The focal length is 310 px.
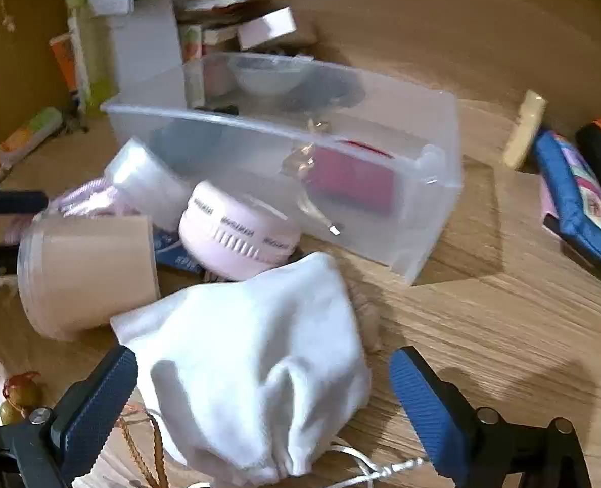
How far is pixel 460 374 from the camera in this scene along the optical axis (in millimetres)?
147

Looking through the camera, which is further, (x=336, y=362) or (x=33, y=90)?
(x=33, y=90)

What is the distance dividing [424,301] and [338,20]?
1.139ft

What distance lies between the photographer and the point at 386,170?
0.469 ft

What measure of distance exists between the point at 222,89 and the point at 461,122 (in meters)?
0.303

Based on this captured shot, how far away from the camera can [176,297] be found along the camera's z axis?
127 mm

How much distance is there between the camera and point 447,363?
0.499 ft

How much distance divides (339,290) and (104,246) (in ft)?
0.348

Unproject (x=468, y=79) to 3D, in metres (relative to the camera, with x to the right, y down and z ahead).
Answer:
(0.214, -0.205, 0.308)

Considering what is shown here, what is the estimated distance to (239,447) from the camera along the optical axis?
85 millimetres

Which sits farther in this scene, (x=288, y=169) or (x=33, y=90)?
(x=33, y=90)

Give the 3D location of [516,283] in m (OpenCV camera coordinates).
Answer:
(0.165, 0.026, 0.195)

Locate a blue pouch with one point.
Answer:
(580, 210)

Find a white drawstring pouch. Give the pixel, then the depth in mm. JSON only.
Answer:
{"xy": [258, 368], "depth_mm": 98}

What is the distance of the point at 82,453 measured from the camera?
51 millimetres

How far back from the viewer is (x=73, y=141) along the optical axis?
30.3cm

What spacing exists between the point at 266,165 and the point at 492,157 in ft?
1.006

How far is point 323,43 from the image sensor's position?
0.349 meters

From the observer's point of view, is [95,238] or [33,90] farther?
[33,90]
